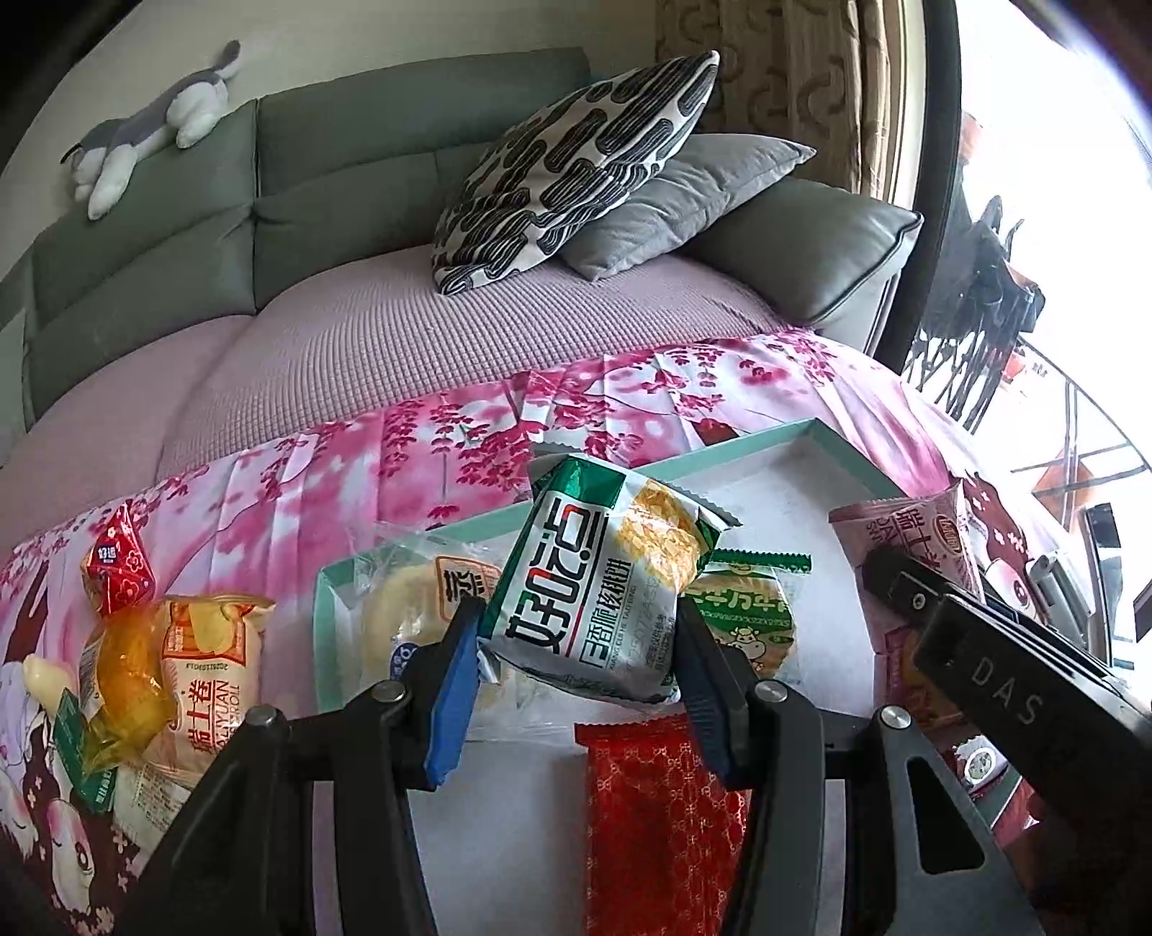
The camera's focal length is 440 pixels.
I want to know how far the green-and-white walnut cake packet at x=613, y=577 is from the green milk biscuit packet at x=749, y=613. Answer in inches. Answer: ~3.0 inches
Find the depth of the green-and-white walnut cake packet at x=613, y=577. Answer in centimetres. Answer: ~11.5 centimetres
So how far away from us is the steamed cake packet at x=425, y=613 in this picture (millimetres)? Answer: ~130 millimetres
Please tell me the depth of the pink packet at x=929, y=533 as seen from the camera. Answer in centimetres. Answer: ~12.1 centimetres
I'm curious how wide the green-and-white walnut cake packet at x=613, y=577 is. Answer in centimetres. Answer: ~4.6 centimetres
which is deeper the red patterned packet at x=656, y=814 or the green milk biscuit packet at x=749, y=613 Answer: The green milk biscuit packet
